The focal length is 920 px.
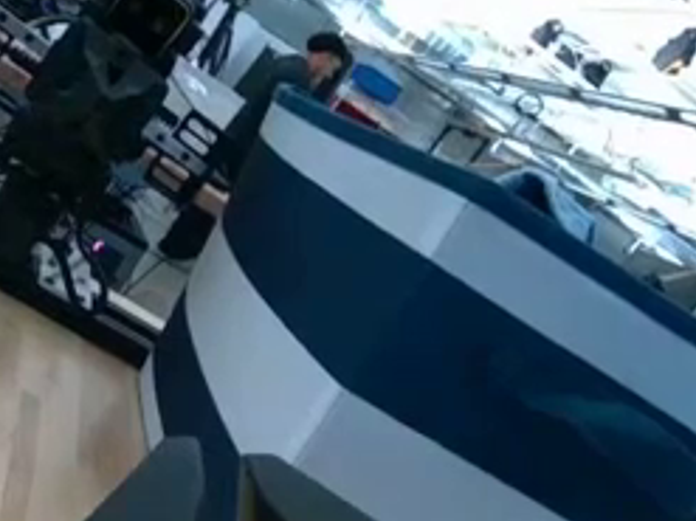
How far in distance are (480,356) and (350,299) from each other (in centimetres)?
6.2

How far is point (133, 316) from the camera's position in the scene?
2.621ft

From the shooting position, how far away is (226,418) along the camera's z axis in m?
0.493

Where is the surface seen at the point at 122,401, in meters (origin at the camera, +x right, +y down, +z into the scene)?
(-0.168, 0.105, 0.670)

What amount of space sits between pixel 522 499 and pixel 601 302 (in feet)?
0.319

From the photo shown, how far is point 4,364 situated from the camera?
1.931ft

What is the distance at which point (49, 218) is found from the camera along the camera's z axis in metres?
0.714

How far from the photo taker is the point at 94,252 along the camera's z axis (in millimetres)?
781

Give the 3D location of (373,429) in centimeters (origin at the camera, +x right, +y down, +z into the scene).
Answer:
(1.0, 7.4, 41.1)

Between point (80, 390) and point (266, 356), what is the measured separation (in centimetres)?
21.6

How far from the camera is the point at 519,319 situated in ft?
1.319

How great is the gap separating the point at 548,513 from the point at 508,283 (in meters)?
0.118

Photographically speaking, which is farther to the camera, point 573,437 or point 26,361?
point 26,361

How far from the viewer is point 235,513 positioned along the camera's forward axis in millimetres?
445

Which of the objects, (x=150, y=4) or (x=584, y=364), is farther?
(x=150, y=4)

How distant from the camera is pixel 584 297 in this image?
0.403 metres

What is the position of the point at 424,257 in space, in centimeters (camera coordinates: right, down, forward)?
(2.9, 0.0, 39.3)

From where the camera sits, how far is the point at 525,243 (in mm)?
392

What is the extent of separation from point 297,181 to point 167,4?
164 millimetres

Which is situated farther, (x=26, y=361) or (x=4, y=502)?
(x=26, y=361)

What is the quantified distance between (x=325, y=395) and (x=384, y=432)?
3.0 cm
